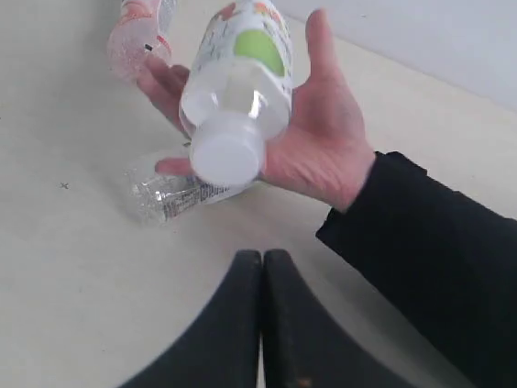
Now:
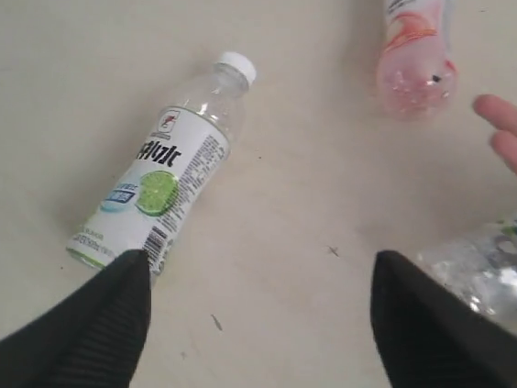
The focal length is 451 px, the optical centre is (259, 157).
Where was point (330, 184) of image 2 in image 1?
[65, 135]
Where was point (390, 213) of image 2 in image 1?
[117, 154]
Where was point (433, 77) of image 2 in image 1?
[146, 46]
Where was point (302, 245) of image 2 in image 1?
[34, 183]
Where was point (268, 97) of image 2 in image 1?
[11, 67]
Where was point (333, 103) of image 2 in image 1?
[74, 73]
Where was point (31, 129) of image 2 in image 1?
out of view
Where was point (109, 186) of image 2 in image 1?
out of view
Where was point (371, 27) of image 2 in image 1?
[114, 18]
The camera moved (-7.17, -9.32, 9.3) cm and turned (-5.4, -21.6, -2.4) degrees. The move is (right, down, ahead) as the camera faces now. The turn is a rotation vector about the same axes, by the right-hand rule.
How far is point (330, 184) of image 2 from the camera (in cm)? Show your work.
Same point in image 1: (65, 135)
Lens distortion: small
Corrected for the turn = (65, 135) rotated by (5.4, 21.6, 2.4) degrees = (247, 91)
Shift in y = 91 − 184 = -93 px
Pixels from centre = 91 − 157 = -66 px
Depth = (focal length × move down − pixels from centre × move ahead) ÷ shift = (451 × (-9.32) − (-66) × 9.3) ÷ (-93) = (-4203.32 − (-613.8)) ÷ (-93) = -3589.52 ÷ (-93) = 38.6 cm
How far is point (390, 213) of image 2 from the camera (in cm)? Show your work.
Same point in image 1: (117, 154)
Lens distortion: small
Corrected for the turn = (117, 154) rotated by (5.4, 21.6, 2.4) degrees = (292, 110)
Shift in y = 110 − 213 = -103 px
Pixels from centre = 110 − 157 = -47 px
Depth = (focal length × move down − pixels from centre × move ahead) ÷ shift = (451 × (-9.32) − (-47) × 9.3) ÷ (-103) = (-4203.32 − (-437.1)) ÷ (-103) = -3766.22 ÷ (-103) = 36.6 cm
